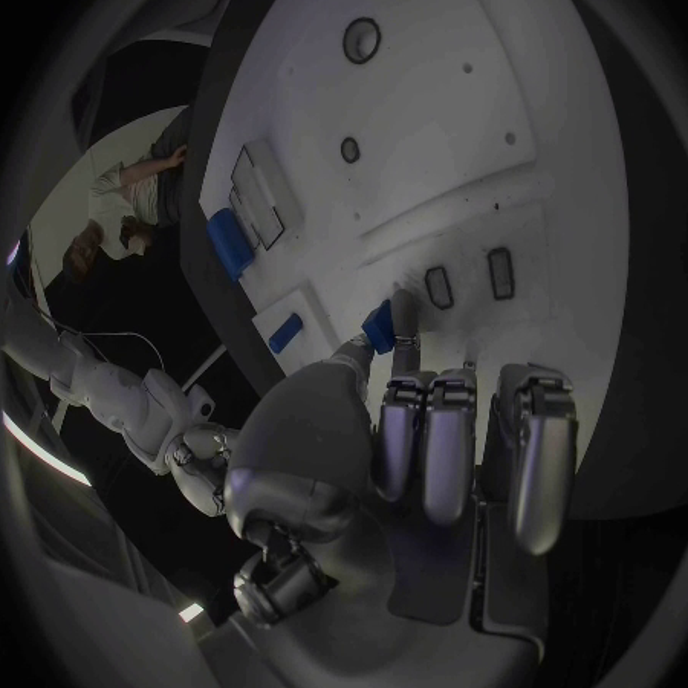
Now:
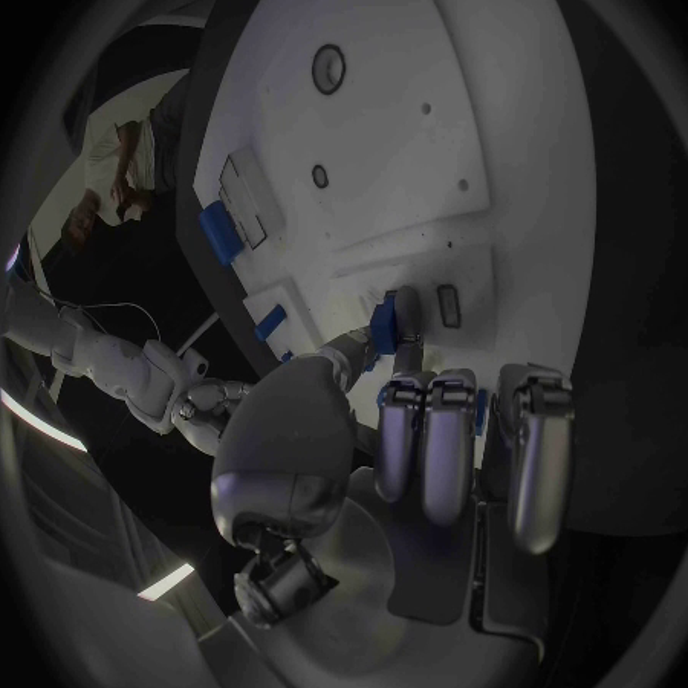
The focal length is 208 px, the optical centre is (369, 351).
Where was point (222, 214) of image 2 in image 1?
[231, 222]
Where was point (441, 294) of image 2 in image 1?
[492, 261]
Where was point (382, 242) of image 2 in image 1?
[421, 216]
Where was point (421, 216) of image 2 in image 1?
[467, 175]
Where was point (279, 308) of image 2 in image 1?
[294, 316]
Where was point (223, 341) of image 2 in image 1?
[230, 376]
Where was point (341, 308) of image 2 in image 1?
[371, 302]
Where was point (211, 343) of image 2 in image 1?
[217, 378]
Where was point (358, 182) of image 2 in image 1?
[395, 148]
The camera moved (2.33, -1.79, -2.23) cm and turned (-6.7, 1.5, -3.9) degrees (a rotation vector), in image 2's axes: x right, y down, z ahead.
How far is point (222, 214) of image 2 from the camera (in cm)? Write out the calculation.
Same point in image 1: (231, 222)
Lens distortion: too large to triangulate
Depth by eye ≈ 18.6 cm
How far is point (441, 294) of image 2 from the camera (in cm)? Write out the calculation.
Same point in image 1: (492, 261)
Lens distortion: too large to triangulate
Depth by eye ≈ 11.2 cm
